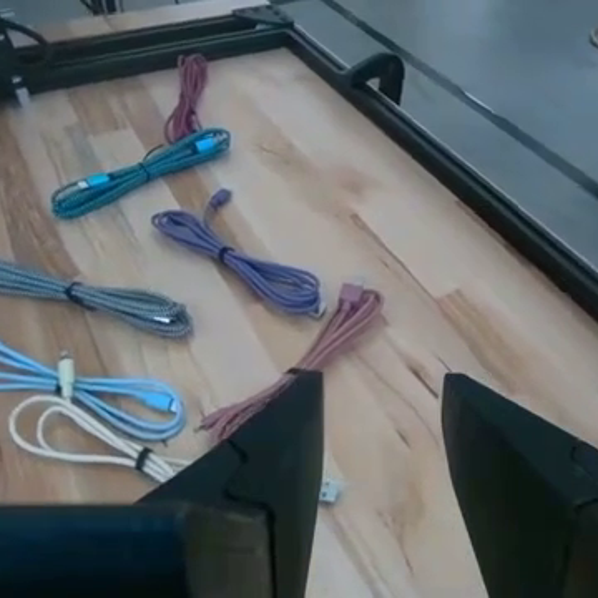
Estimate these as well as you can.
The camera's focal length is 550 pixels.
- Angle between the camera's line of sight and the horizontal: 48°
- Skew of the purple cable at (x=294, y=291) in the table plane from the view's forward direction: 50°
